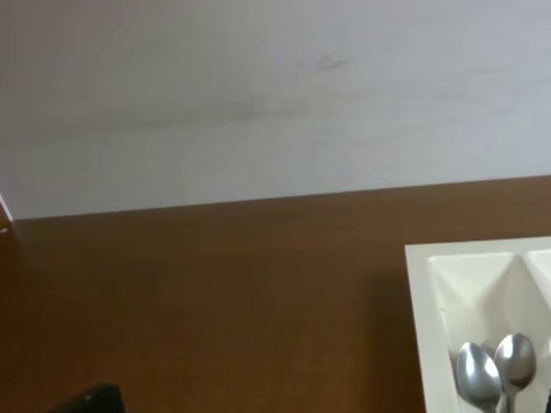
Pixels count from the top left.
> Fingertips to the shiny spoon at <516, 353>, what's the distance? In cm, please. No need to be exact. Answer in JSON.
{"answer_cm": 24}
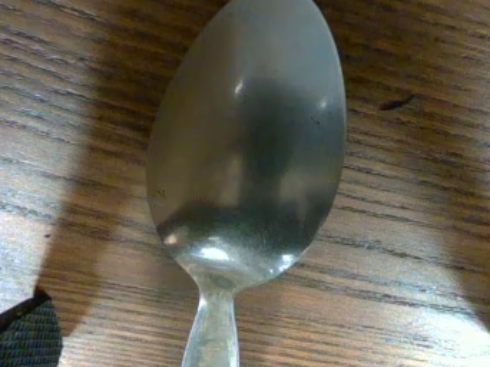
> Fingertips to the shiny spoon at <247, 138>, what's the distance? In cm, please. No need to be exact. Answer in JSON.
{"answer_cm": 5}
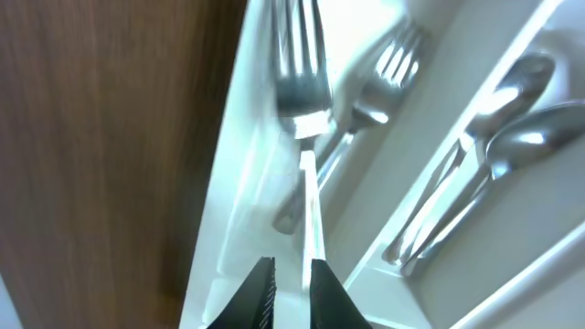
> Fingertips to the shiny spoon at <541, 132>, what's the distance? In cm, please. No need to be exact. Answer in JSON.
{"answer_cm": 19}
